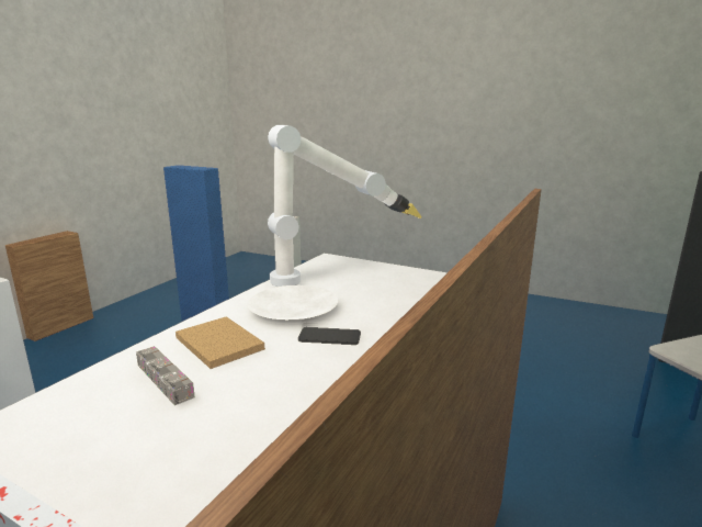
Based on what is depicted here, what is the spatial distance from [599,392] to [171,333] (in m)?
2.319

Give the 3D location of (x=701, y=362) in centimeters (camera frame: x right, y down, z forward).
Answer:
(145.8, 41.3, 194.5)

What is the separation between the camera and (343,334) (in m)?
1.179

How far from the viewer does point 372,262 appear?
176.8cm

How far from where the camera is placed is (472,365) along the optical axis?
0.858 m

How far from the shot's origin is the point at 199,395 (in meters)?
0.936

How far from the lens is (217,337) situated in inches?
44.65

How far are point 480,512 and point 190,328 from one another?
3.064ft

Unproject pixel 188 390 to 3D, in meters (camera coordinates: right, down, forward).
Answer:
(-0.319, 0.248, 0.915)

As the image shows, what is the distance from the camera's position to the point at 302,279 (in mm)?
1591

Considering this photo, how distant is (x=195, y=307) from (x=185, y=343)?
1525mm

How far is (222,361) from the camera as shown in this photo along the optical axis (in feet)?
3.433

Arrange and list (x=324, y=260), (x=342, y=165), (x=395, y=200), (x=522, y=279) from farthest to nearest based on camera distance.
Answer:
(x=324, y=260) → (x=395, y=200) → (x=342, y=165) → (x=522, y=279)

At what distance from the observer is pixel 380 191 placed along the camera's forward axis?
62.99 inches

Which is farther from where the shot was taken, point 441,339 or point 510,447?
point 510,447

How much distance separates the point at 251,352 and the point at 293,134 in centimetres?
66.7

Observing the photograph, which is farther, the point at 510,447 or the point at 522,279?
the point at 510,447
